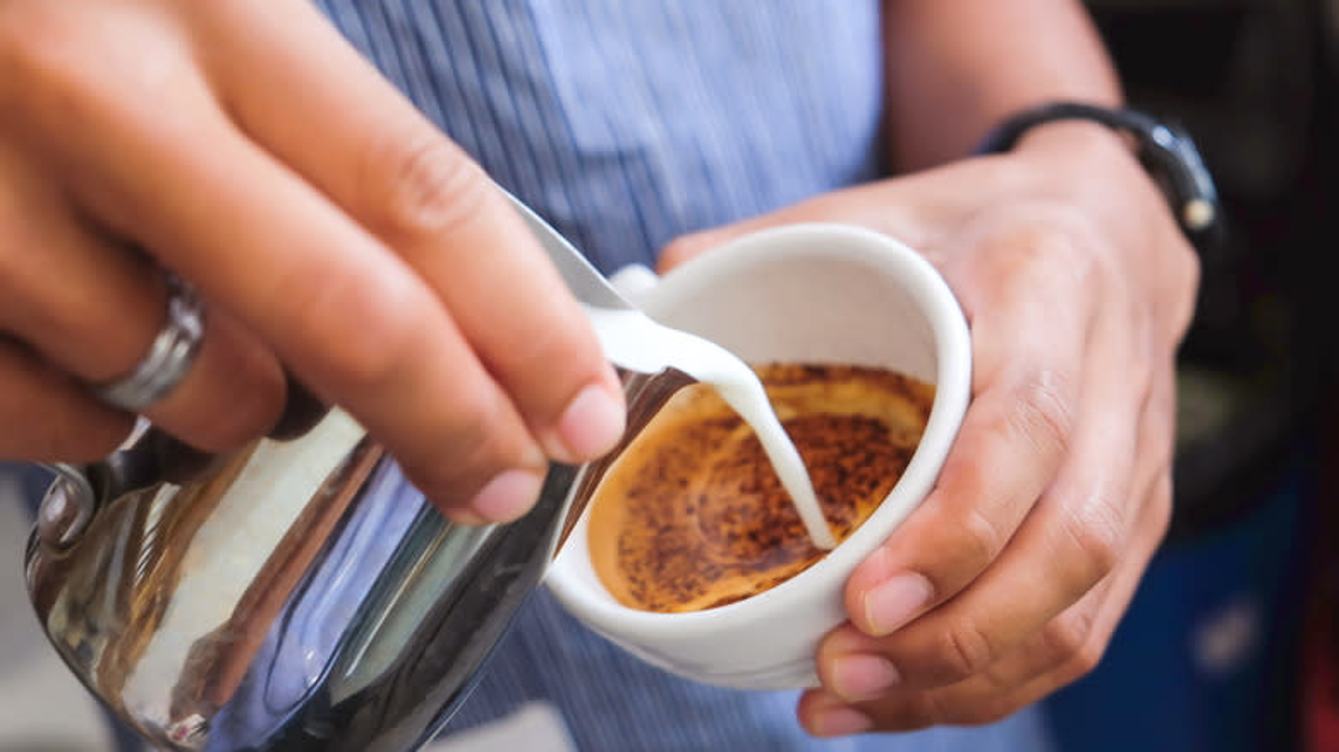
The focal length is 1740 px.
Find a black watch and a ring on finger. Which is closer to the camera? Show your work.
Black watch: pixel (1151, 153), depth ≈ 39.8 cm
Ring on finger: pixel (162, 354), depth ≈ 22.5 cm
Depths: 22.5 < 39.8
Closer: ring on finger
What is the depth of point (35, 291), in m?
0.218
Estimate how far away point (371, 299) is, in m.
0.218
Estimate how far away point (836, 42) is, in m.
0.418
